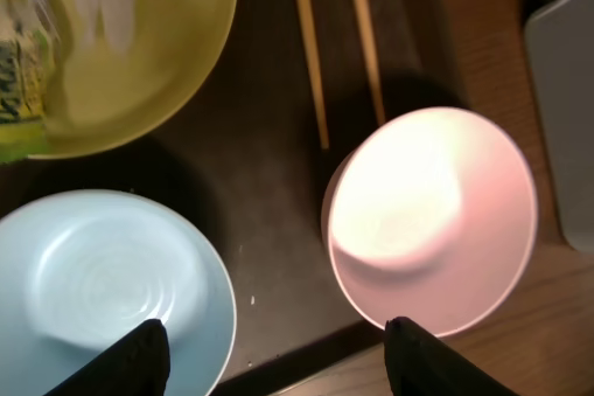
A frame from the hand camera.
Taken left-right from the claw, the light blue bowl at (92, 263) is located 99mm left.
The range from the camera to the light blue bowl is 207mm.
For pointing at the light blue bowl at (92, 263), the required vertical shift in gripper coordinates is down.
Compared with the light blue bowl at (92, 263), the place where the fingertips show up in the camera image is lower.
